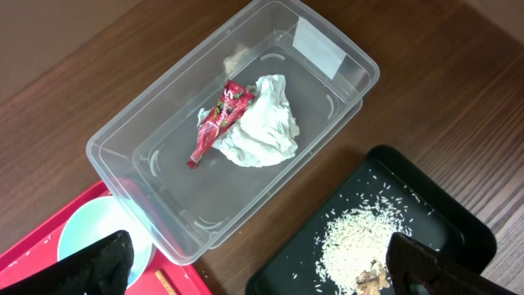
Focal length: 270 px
Compared with the jaws, the red wrapper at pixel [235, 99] is off to the left.
The left/right displacement of the black tray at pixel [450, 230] relative to the tool tip is 26.1 cm to the right.
For the fingertips to be even with the red wrapper, the arm must advance 30.2 cm.
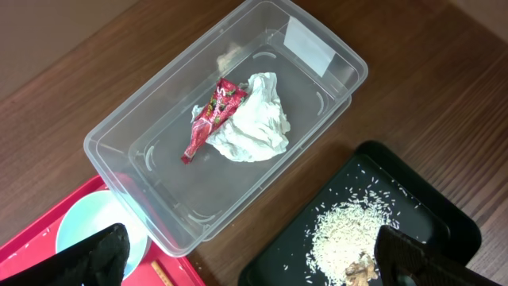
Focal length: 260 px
Compared with the jaws, the red wrapper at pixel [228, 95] is off to the left.
The left/right displacement of the black tray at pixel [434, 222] relative to the tool tip is 25.8 cm to the right.
For the fingertips to be even with the red wrapper, the arm must advance 30.3 cm.
